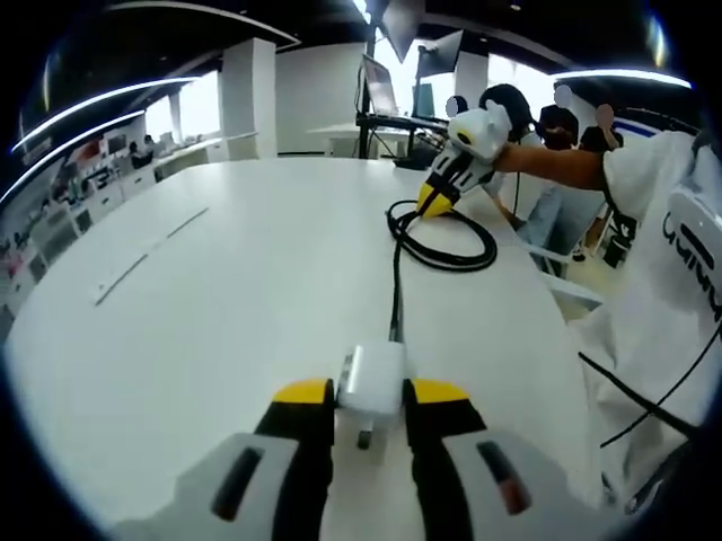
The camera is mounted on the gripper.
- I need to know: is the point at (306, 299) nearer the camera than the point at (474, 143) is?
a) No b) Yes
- b
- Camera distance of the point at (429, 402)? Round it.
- 3 inches
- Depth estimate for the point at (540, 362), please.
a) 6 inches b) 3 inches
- a
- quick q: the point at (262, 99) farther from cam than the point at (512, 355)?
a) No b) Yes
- b
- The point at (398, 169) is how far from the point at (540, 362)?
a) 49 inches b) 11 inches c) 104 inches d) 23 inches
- d
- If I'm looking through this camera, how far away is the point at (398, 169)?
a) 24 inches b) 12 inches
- a
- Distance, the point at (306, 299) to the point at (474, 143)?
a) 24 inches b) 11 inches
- b
